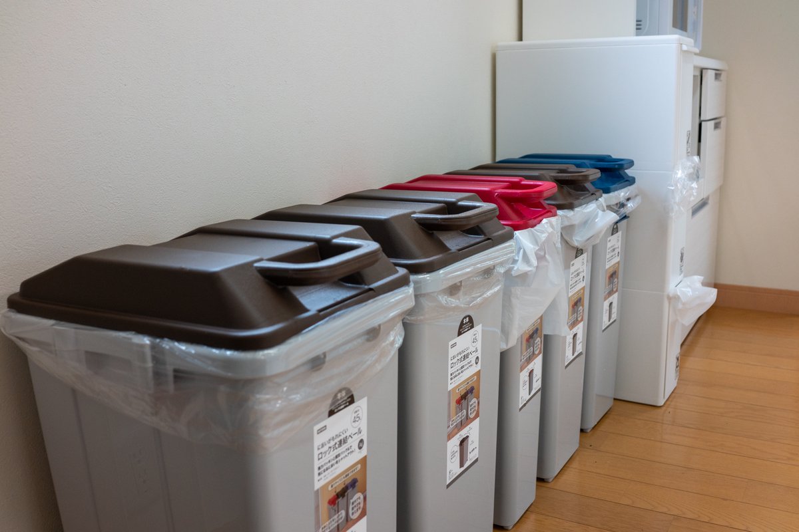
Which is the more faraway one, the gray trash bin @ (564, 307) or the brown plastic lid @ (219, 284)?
gray trash bin
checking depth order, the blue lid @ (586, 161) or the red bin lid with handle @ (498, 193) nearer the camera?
red bin lid with handle
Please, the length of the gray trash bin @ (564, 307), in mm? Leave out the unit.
541
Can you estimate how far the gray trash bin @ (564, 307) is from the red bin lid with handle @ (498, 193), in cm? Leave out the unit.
25
